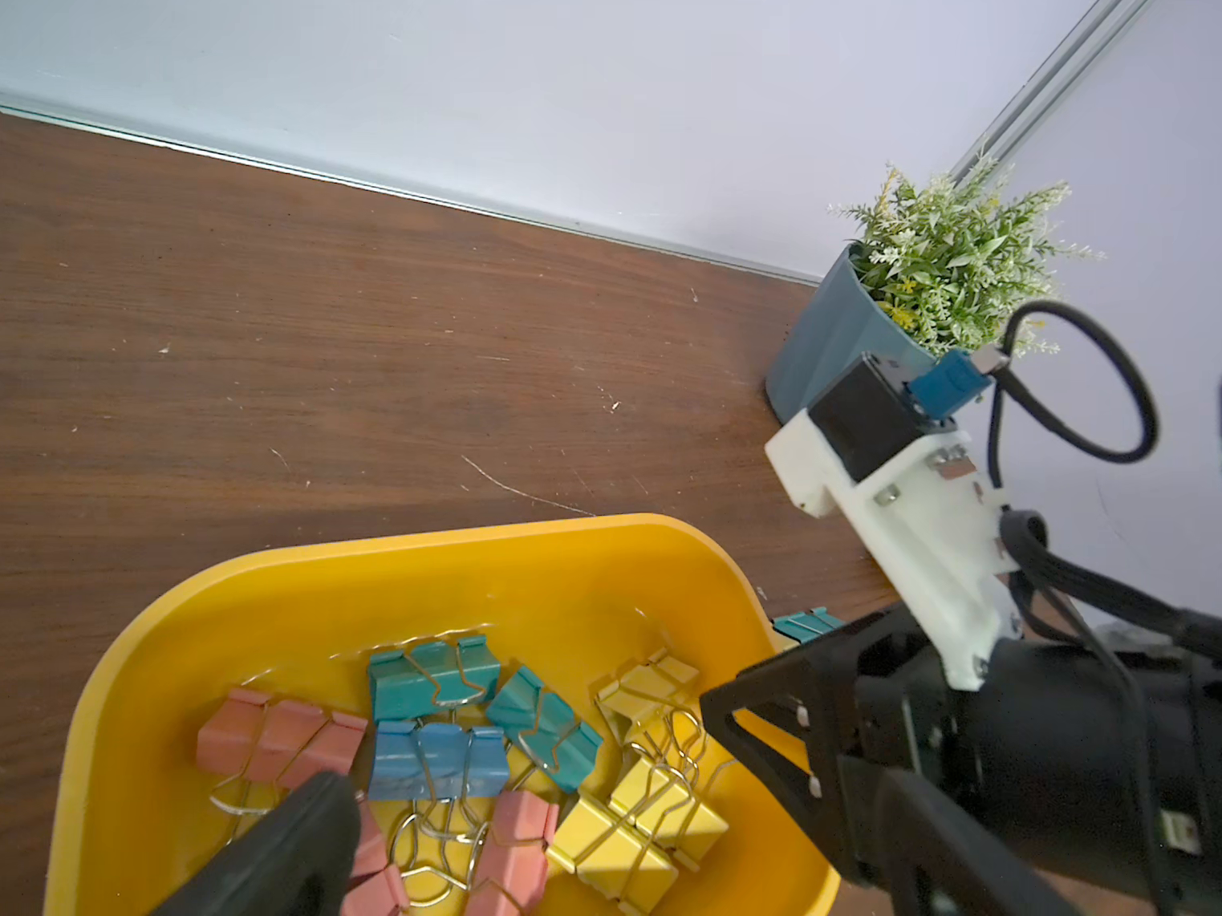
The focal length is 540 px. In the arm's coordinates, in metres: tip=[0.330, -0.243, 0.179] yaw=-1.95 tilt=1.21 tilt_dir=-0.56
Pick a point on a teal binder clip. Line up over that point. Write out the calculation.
Teal binder clip: at (428, 677)
Where the gripper would land: (430, 882)
Error right in the picture ≈ -0.017 m
Error up in the picture ≈ 0.065 m
Picture right, in the arm's axes = (cos(yaw), sin(yaw)) = (cos(-1.95), sin(-1.95)) = (-0.370, -0.929)
Picture up, in the arm's axes = (-sin(yaw), cos(yaw)) = (0.929, -0.370)
Move = error right · picture right + error up · picture up = -0.017 · (-0.370, -0.929) + 0.065 · (0.929, -0.370) = (0.067, -0.008) m
Target = tip + move = (0.330, -0.243) + (0.067, -0.008) = (0.397, -0.251) m
Distance to move = √(0.067² + (-0.008)²) = 0.067 m
Lined up before moving (within 0.02 m)? 0.067 ≥ 0.02, so no
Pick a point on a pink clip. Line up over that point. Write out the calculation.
Pink clip: at (338, 740)
Where the gripper would land: (430, 882)
Error right in the picture ≈ -0.046 m
Error up in the picture ≈ 0.039 m
Picture right, in the arm's axes = (cos(yaw), sin(yaw)) = (cos(-1.95), sin(-1.95)) = (-0.370, -0.929)
Picture up, in the arm's axes = (-sin(yaw), cos(yaw)) = (0.929, -0.370)
Move = error right · picture right + error up · picture up = -0.046 · (-0.370, -0.929) + 0.039 · (0.929, -0.370) = (0.053, 0.028) m
Target = tip + move = (0.330, -0.243) + (0.053, 0.028) = (0.383, -0.215) m
Distance to move = √(0.053² + 0.028²) = 0.060 m
Lined up before moving (within 0.02 m)? 0.060 ≥ 0.02, so no
